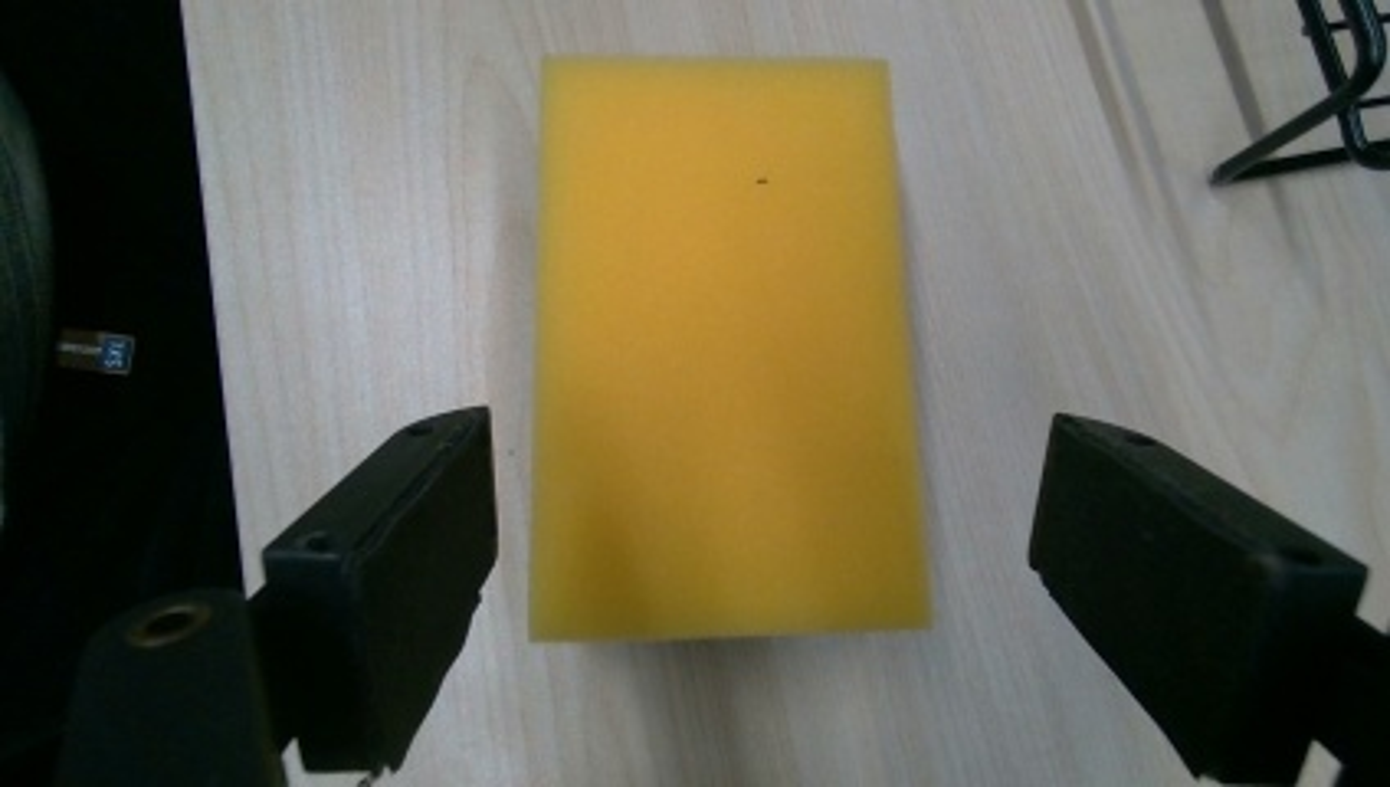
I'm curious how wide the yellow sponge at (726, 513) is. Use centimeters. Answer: 6.8 cm
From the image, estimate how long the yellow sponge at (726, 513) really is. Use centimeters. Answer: 10.7 cm
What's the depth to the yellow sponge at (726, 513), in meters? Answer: 0.126 m
